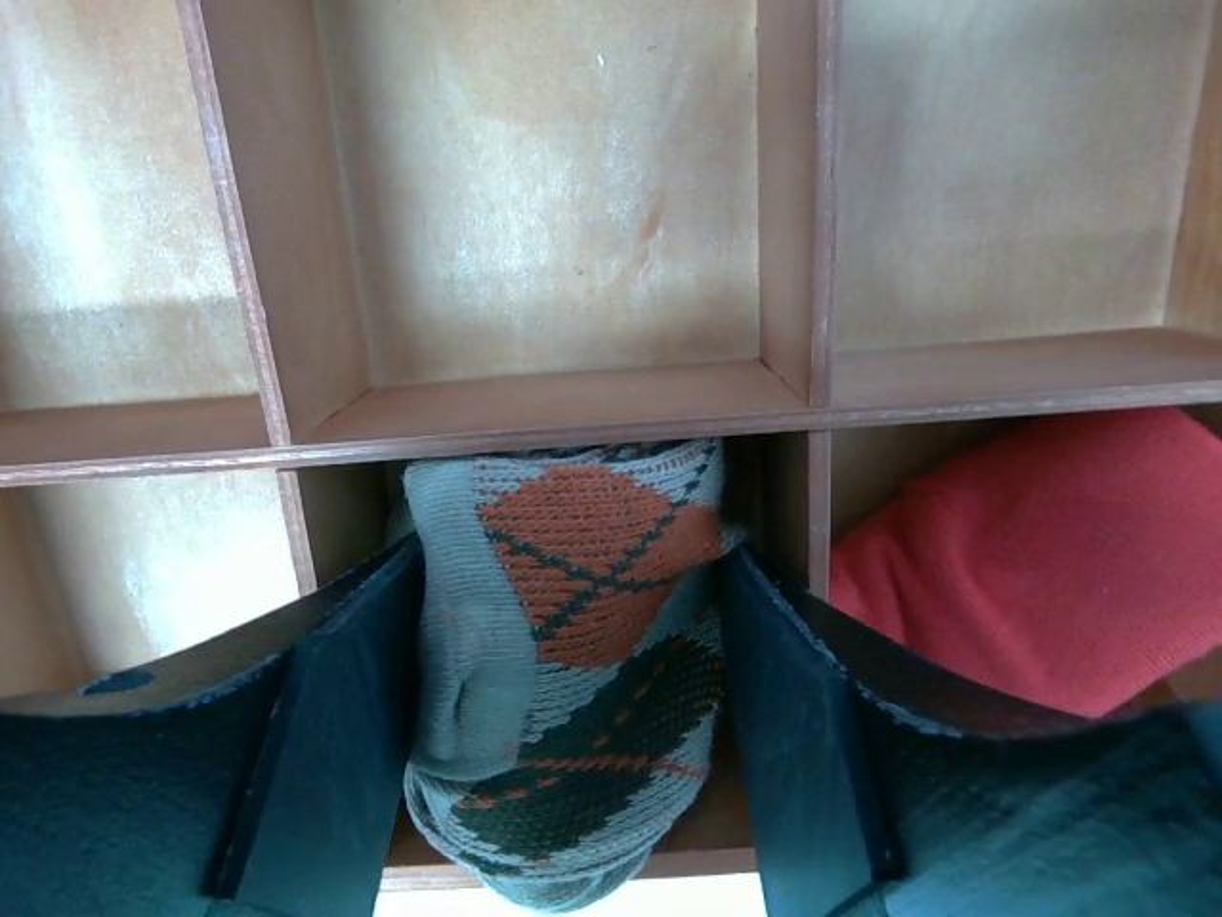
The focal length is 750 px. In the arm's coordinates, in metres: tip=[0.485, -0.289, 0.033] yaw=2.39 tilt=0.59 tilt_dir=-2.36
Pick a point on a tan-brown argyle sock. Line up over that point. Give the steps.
Tan-brown argyle sock: pixel (575, 633)
Where the gripper would land: (578, 552)
Gap right in the picture ~ 0.001 m
Gap up in the picture ~ 0.001 m
Picture right, in the arm's axes = (cos(yaw), sin(yaw)) = (cos(2.39), sin(2.39)) = (-0.731, 0.683)
Picture up, in the arm's axes = (-sin(yaw), cos(yaw)) = (-0.683, -0.731)
Move = gap right * picture right + gap up * picture up = 0.001 * (-0.731, 0.683) + 0.001 * (-0.683, -0.731) = (-0.001, 0.000) m
Goal = tip + move = (0.485, -0.289) + (-0.001, 0.000) = (0.484, -0.289) m
Length of the move = sqrt((-0.001)**2 + 0.000**2) = 0.001 m
Lined up already (within 0.02 m)? 0.001 < 0.02, so yes
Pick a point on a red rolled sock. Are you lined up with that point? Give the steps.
Red rolled sock: pixel (1032, 554)
Where the gripper would land: (578, 552)
Gap right in the picture ~ 0.082 m
Gap up in the picture ~ 0.006 m
Picture right, in the arm's axes = (cos(yaw), sin(yaw)) = (cos(2.39), sin(2.39)) = (-0.731, 0.683)
Picture up, in the arm's axes = (-sin(yaw), cos(yaw)) = (-0.683, -0.731)
Move = gap right * picture right + gap up * picture up = 0.082 * (-0.731, 0.683) + 0.006 * (-0.683, -0.731) = (-0.064, 0.052) m
Goal = tip + move = (0.485, -0.289) + (-0.064, 0.052) = (0.421, -0.237) m
Length of the move = sqrt((-0.064)**2 + 0.052**2) = 0.082 m
Lined up (within 0.02 m)? 0.082 >= 0.02, so no
